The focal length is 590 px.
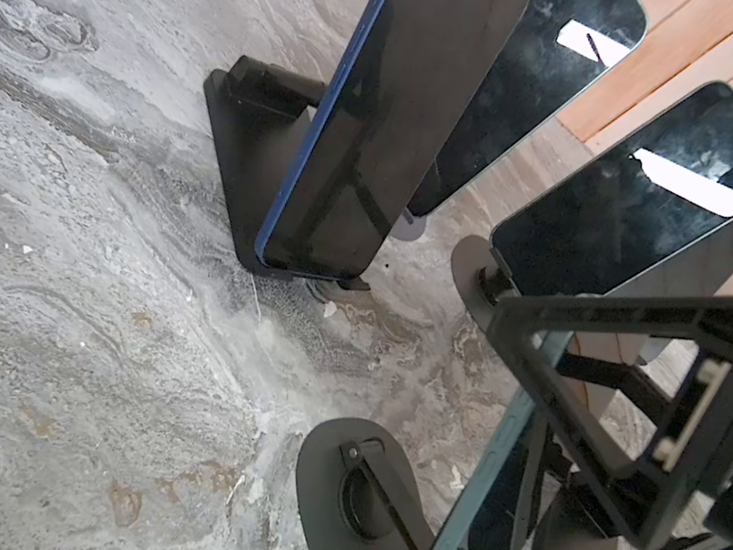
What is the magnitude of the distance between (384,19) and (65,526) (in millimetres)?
210

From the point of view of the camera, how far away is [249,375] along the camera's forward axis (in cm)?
27.0

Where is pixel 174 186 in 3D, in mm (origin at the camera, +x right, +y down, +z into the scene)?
(-97, -40, 288)

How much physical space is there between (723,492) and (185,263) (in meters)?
0.218

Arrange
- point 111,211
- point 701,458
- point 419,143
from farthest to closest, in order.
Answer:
point 419,143
point 111,211
point 701,458

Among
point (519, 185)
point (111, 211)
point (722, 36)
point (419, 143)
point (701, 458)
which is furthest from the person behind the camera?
point (722, 36)

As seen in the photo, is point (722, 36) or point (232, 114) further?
point (722, 36)

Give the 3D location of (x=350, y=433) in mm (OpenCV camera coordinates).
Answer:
(-10, 78, 298)

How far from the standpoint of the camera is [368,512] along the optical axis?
282mm

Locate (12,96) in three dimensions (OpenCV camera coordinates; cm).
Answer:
(-15.5, -7.2, 24.7)

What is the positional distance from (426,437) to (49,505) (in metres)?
0.212

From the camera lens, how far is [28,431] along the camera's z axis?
191 mm

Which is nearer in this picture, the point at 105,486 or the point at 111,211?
the point at 105,486

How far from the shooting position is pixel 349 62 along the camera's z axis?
0.243m

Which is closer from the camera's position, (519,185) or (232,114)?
(232,114)

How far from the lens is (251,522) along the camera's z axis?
237 mm

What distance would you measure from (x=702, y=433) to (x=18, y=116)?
0.269 meters

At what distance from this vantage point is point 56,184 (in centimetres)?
24.3

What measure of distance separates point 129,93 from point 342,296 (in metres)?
0.150

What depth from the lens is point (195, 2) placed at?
0.363 meters

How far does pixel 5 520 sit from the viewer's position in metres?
0.173

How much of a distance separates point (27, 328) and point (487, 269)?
12.98 inches

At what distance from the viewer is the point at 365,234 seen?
30.3 centimetres
